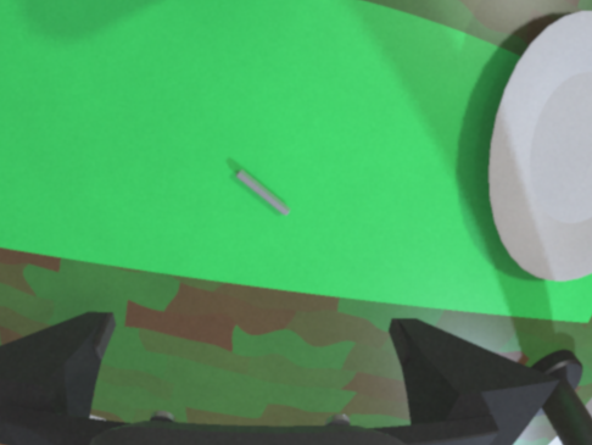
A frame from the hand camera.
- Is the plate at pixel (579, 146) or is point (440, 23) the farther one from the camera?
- The plate at pixel (579, 146)
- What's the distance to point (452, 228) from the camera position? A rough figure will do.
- 28 centimetres
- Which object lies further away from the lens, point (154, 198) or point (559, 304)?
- Point (559, 304)
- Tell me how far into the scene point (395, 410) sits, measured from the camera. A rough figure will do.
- 37 centimetres
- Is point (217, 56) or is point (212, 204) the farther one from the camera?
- Point (212, 204)
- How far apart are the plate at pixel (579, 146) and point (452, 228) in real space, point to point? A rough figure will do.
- 13 centimetres
